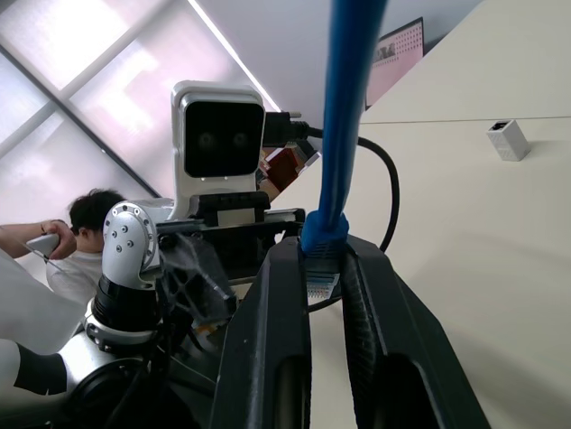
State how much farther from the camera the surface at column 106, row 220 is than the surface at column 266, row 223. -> approximately 8.5 cm
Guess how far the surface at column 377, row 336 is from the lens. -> approximately 6.1 cm
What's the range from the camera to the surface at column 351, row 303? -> approximately 7.5 cm
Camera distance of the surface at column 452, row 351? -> approximately 6.2 cm
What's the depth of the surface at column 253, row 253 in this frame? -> approximately 18.6 cm
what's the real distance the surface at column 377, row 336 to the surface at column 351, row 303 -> approximately 1.4 cm
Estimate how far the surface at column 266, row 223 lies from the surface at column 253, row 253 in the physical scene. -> approximately 1.8 cm
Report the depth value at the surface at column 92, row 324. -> approximately 29.0 cm
